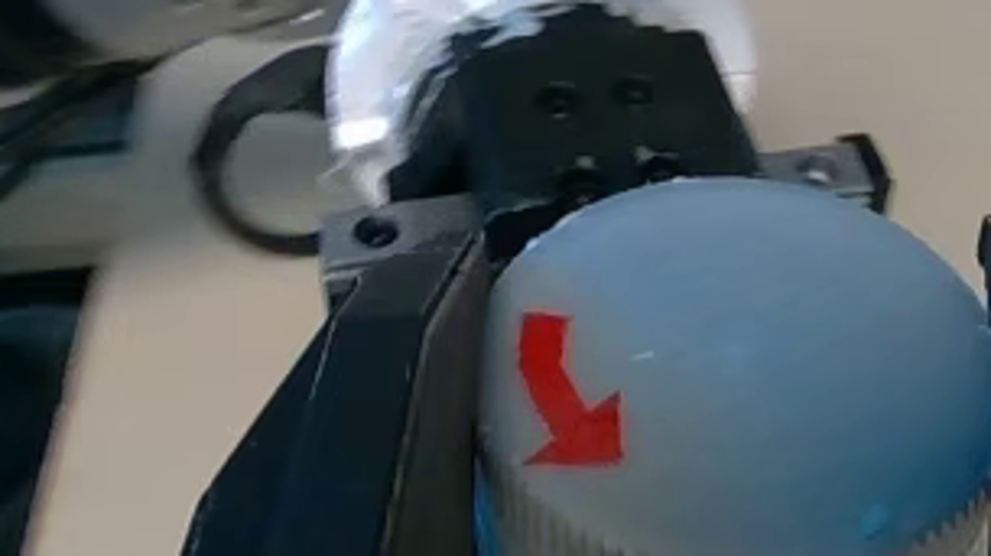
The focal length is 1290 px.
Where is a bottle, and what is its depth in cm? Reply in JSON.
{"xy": [742, 388], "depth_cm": 11.2}
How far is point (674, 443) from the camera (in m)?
0.109
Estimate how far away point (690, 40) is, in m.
0.187
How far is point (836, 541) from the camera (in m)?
0.105
